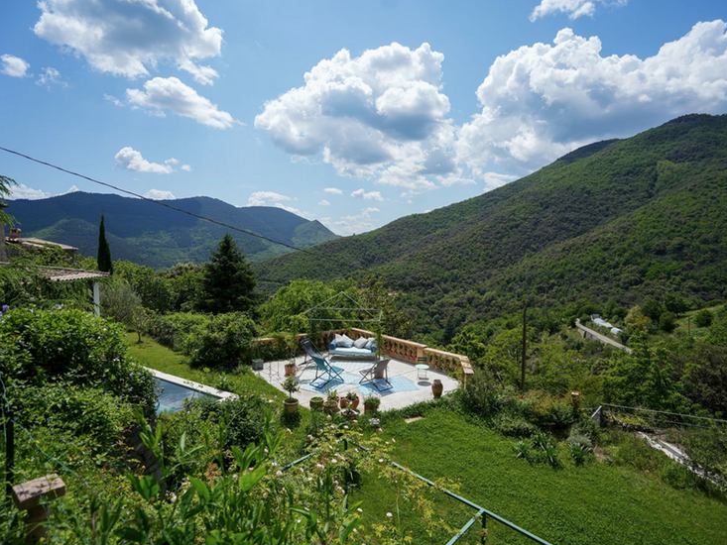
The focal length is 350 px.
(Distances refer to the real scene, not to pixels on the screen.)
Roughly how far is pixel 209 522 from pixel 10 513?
100 cm

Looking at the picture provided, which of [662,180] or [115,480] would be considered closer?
[115,480]

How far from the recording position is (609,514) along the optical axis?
4.40m

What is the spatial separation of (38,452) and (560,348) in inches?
429

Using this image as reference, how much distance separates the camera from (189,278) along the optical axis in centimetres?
2016

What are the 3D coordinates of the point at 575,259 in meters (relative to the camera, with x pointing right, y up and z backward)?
(25.57, 1.62, -42.11)

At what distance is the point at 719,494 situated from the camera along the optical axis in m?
5.27

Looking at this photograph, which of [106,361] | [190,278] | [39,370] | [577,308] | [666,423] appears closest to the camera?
[39,370]

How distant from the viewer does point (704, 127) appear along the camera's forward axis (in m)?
56.9

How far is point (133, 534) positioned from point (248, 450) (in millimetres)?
395

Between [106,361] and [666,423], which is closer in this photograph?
[106,361]

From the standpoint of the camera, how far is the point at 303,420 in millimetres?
6239

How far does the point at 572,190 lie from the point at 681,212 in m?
16.8

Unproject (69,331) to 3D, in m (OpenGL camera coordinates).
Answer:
(-3.09, -0.62, -3.69)

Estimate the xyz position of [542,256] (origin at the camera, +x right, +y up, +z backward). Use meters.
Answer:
(23.46, 2.16, -45.92)

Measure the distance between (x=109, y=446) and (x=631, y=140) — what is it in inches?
3209

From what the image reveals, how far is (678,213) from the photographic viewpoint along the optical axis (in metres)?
40.6

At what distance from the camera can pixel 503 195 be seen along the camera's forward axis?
66.0m

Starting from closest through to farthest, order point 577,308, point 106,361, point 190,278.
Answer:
point 106,361, point 190,278, point 577,308

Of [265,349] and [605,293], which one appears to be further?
[605,293]

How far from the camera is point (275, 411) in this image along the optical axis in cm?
607

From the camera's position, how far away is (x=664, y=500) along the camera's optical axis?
486 centimetres

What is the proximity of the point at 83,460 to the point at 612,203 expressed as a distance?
6288 cm
